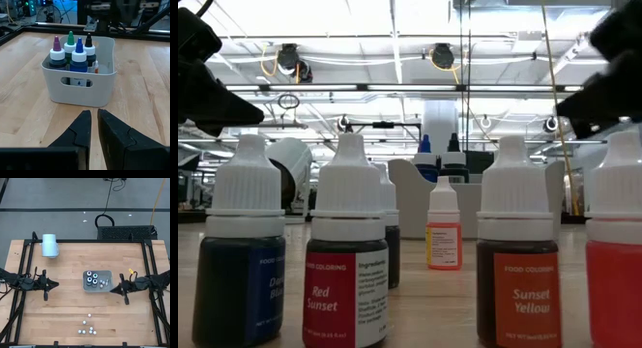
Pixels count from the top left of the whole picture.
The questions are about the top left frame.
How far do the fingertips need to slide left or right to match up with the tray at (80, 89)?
left: 0.3 in
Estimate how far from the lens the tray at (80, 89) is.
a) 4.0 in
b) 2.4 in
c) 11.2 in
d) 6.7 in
c) 11.2 in
